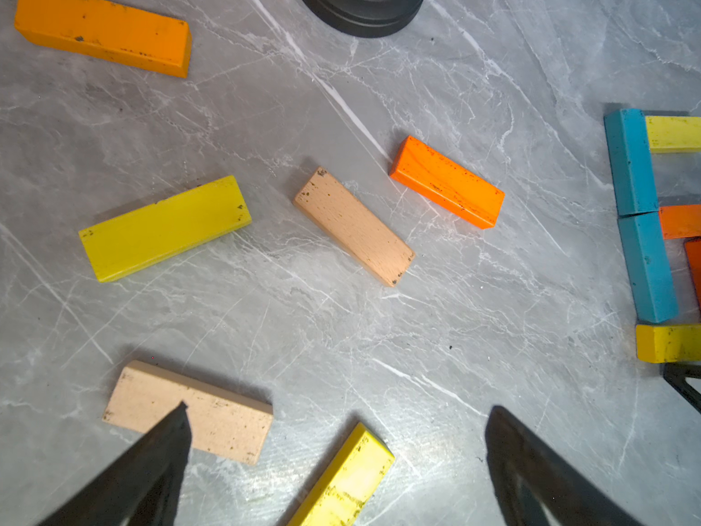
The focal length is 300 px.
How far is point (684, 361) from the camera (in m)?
0.272
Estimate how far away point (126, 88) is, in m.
0.193
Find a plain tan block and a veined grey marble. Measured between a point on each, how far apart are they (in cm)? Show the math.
Plain tan block: at (231, 421), depth: about 18.0 cm
Veined grey marble: at (56, 138), depth: about 18.1 cm
Offset across the image: about 18.9 cm
Depth offset = 18.1 - 18.0 = 0.1 cm
Distance = sqrt(offset across the image^2 + depth offset^2) = sqrt(18.9^2 + 0.1^2) = 18.9 cm
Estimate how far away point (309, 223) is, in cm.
21.4
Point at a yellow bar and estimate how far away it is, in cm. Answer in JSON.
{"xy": [125, 243], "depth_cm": 17.3}
